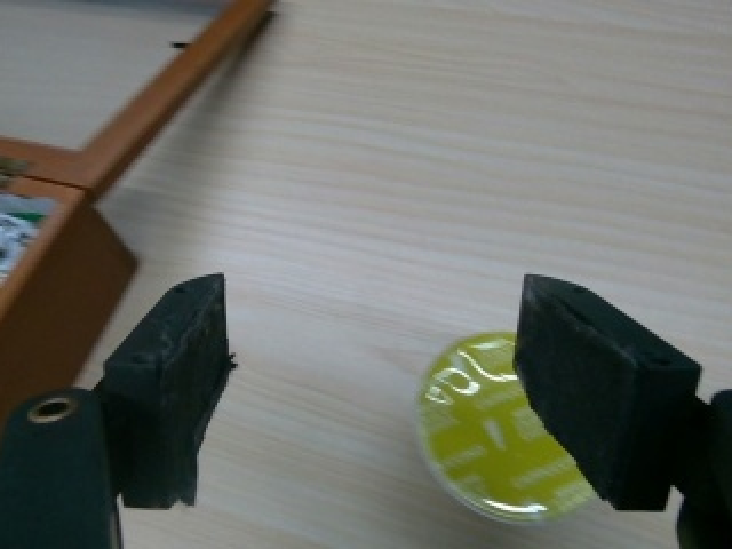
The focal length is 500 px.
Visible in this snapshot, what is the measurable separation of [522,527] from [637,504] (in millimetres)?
101

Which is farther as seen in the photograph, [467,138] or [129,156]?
[467,138]

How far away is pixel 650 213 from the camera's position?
0.726 feet

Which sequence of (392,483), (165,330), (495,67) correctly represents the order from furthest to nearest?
(495,67), (392,483), (165,330)

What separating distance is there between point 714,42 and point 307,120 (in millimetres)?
220

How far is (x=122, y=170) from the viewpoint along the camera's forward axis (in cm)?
18.8

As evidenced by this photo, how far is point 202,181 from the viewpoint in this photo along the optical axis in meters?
0.237

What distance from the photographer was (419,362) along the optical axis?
0.622 feet

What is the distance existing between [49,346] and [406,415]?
129mm

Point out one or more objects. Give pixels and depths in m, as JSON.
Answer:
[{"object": "counter", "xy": [483, 147], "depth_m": 0.243}, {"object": "pod", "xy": [492, 431], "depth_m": 0.140}]

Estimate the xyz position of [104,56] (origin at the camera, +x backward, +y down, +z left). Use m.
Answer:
(-0.288, -0.133, 0.159)

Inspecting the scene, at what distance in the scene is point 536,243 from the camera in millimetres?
215

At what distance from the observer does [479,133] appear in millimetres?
248

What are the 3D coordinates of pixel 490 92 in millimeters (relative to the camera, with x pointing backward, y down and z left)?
(-262, -94, -64)

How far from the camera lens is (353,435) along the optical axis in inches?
6.91

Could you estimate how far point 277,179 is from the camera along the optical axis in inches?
9.32

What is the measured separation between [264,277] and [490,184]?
0.364ft

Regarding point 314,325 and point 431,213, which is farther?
point 431,213
